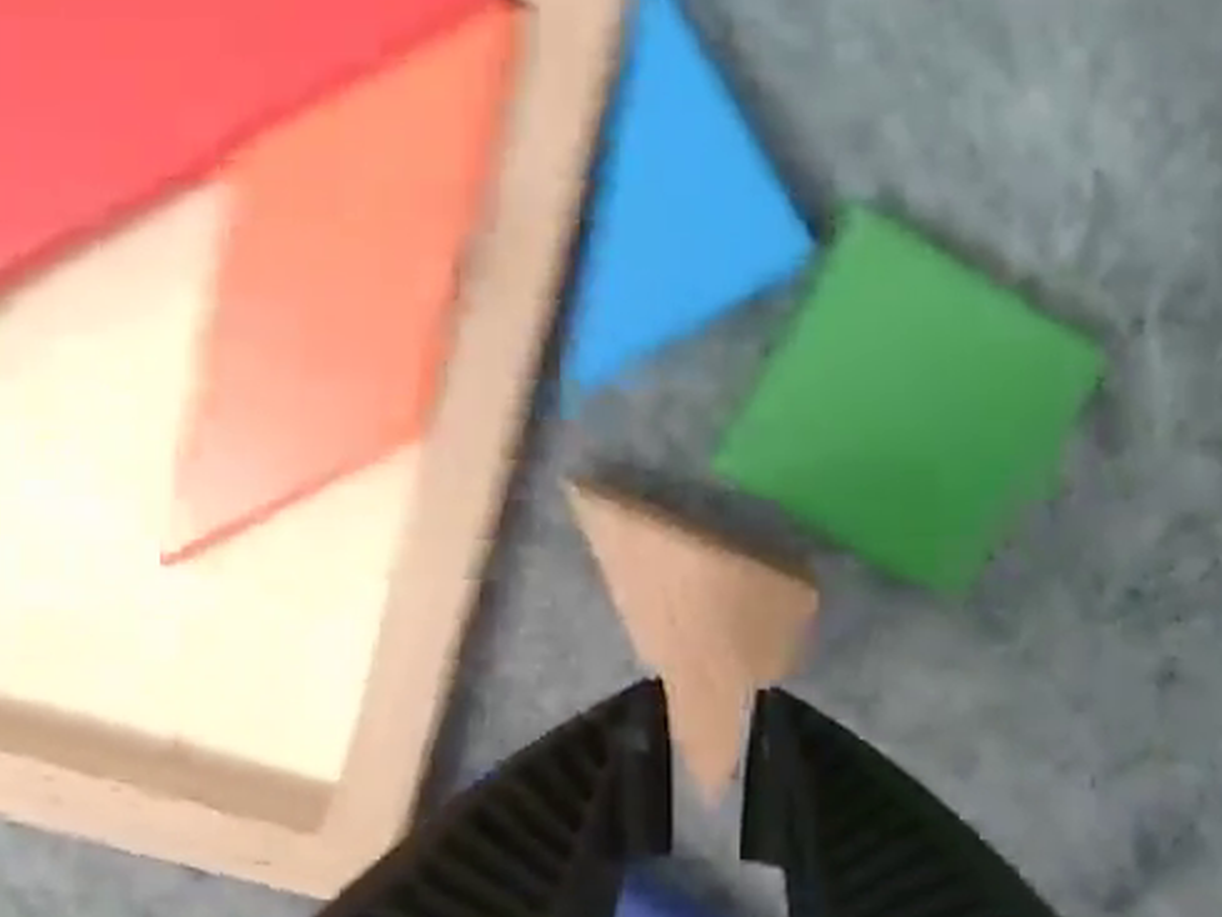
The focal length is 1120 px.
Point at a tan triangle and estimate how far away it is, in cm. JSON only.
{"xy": [685, 595], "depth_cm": 13.8}
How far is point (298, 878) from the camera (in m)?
0.143
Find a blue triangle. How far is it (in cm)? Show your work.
Pixel: (670, 203)
Edge pixels: (598, 190), (809, 230)
Span in the image = √((809 − 598)² + (230 − 190)²) = 215 px
Physical span ≈ 2.4 cm
Depth = focal length × physical span ÷ span in the image = 1120 × 2.4 ÷ 215 = 12.5 cm
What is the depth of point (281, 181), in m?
0.121
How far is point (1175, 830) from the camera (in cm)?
15.9
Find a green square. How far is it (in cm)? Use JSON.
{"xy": [913, 396], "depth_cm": 13.3}
